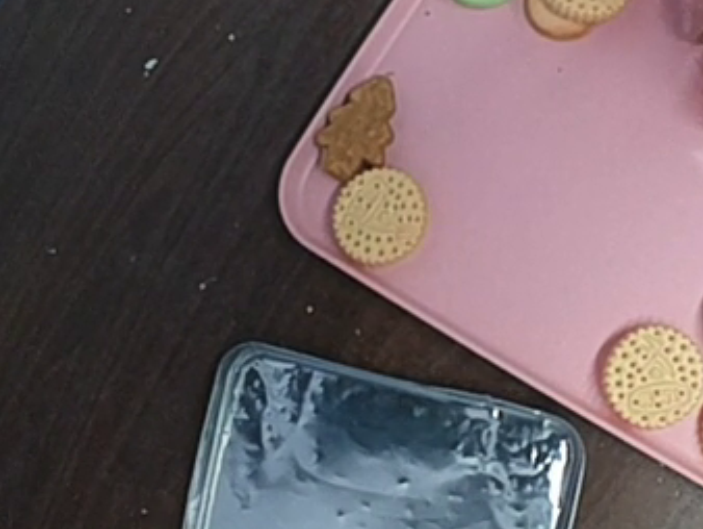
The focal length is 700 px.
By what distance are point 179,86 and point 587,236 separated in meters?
0.245

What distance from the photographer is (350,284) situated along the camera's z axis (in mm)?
351

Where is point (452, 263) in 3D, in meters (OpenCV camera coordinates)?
(0.048, 0.000, 0.335)

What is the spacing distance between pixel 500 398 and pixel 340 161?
5.51 inches

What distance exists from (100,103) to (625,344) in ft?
1.090

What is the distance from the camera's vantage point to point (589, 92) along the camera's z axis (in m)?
0.327

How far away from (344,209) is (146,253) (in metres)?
0.123

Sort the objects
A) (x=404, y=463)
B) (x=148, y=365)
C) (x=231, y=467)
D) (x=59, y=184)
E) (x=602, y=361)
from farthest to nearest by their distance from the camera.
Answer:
(x=59, y=184) > (x=148, y=365) > (x=231, y=467) > (x=404, y=463) > (x=602, y=361)

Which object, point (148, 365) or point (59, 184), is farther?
point (59, 184)

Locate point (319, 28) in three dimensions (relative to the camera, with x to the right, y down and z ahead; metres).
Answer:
(-0.020, -0.131, 0.377)

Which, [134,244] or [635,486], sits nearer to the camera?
[635,486]

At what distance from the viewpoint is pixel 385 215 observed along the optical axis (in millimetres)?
337

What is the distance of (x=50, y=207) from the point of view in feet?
1.354

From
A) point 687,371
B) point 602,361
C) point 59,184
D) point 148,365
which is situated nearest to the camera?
point 687,371

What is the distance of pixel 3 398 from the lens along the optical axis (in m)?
0.405

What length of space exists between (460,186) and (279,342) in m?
0.121

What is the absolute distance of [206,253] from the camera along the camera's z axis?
1.234 ft

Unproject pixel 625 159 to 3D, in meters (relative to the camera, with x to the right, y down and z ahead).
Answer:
(0.132, -0.051, 0.318)

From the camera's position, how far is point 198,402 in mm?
366

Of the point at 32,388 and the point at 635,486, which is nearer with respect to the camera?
the point at 635,486

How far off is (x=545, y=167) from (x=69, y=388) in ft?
0.967

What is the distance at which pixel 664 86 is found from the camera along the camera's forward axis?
317 millimetres

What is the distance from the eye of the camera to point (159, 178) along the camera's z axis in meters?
0.392
